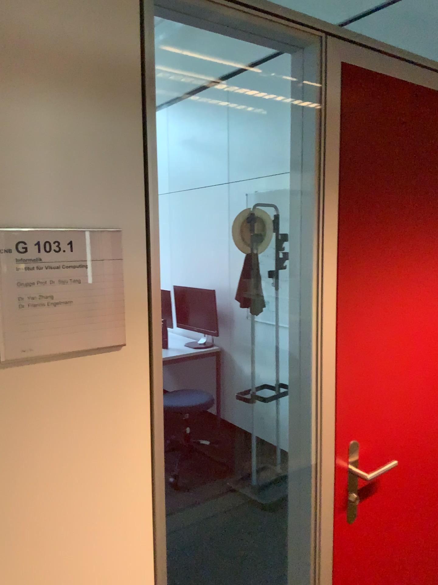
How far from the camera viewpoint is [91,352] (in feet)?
2.83

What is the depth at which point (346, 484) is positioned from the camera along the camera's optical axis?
1.31 m

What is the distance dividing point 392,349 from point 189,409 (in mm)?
2256

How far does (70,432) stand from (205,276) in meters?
3.67

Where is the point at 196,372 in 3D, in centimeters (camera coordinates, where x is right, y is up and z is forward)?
(-20, -78, 438)

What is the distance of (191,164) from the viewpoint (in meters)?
4.57

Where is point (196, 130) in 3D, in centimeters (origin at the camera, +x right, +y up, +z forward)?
(-20, 145, 452)

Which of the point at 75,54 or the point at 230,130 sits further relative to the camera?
the point at 230,130

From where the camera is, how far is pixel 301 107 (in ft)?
3.86

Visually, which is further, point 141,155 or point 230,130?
point 230,130

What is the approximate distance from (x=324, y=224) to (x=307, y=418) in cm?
50

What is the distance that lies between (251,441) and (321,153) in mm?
3249

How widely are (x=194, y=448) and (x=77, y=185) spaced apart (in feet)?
7.78

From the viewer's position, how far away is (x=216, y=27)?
3.34 feet

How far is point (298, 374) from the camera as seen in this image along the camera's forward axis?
1.25m

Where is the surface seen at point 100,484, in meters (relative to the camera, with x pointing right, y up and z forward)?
(-0.22, -0.36, 0.89)

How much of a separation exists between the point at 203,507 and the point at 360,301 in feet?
7.37

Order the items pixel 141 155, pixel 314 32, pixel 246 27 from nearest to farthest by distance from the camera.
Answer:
pixel 141 155, pixel 246 27, pixel 314 32

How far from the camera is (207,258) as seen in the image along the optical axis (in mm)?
4469

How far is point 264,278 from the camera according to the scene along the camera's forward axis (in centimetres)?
311

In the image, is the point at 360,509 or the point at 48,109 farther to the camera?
the point at 360,509

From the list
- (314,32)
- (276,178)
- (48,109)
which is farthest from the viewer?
(276,178)

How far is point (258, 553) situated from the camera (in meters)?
2.59
